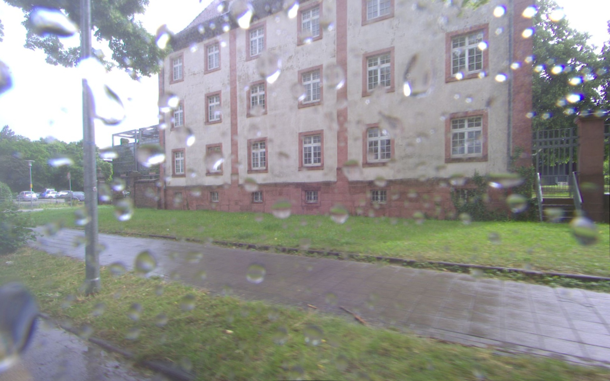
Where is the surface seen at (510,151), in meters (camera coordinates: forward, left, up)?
(11.94, -7.86, 1.66)

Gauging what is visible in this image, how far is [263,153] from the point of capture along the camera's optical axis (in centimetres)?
1872

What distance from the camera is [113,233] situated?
10.6 m

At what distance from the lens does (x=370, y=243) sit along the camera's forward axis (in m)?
7.08

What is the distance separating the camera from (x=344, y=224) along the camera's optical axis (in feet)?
34.6

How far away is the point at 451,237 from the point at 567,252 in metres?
2.30

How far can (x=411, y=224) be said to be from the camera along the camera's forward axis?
10505 mm

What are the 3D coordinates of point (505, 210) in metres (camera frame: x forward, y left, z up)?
(12.23, -7.85, -0.52)

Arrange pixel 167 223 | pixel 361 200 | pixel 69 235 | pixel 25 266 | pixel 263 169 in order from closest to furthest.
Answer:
pixel 25 266, pixel 69 235, pixel 167 223, pixel 361 200, pixel 263 169

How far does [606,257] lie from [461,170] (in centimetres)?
820

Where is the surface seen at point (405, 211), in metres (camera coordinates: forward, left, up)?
(14.30, -4.60, -0.68)

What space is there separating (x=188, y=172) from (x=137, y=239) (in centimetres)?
1357

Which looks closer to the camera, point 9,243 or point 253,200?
point 9,243

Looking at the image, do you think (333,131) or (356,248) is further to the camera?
(333,131)

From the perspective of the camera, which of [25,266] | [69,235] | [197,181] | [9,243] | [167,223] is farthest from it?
[197,181]

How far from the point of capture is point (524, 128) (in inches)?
469

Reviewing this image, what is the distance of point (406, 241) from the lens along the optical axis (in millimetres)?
7366

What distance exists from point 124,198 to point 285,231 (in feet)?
79.3

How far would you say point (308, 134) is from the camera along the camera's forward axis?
55.8ft

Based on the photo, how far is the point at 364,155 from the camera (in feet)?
50.3

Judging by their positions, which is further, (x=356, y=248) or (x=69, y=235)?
(x=69, y=235)

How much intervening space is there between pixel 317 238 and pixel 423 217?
7.90 m

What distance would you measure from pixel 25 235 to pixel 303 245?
6.97m
